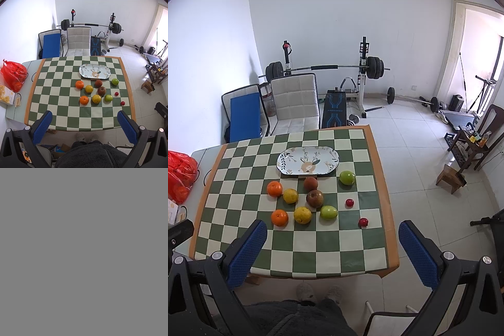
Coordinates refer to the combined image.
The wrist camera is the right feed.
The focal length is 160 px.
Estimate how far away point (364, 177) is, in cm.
64.3
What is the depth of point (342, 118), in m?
1.78
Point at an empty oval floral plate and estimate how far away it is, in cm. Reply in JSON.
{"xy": [308, 160], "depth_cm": 69.0}
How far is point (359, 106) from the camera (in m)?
2.16
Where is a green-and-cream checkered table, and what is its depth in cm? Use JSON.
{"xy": [308, 248], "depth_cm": 48.7}
